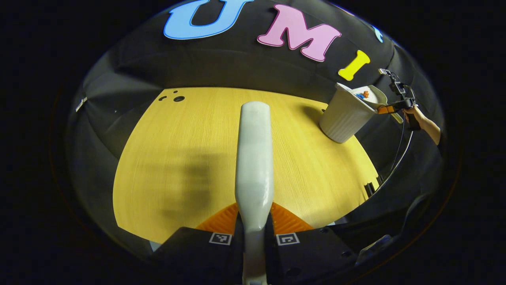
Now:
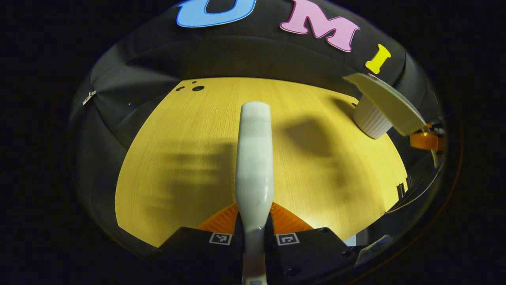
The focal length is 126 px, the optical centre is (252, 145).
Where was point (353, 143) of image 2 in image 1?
[316, 146]
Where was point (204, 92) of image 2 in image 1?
[185, 102]
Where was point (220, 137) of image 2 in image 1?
[200, 145]
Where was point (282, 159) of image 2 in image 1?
hidden
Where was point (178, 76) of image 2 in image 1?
[160, 85]
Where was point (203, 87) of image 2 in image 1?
[183, 97]
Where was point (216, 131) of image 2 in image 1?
[196, 140]
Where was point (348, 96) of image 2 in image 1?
[318, 102]
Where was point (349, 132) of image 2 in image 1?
[313, 137]
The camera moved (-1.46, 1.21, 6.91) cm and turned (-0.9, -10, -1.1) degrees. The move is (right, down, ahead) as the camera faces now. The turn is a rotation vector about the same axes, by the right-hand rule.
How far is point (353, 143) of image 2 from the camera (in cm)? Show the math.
In image 1: (316, 146)
Lens distortion: too large to triangulate
Depth ≈ 31.3 cm
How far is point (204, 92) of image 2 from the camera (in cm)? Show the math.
In image 1: (185, 102)
Lens distortion: too large to triangulate
Depth ≈ 41.4 cm
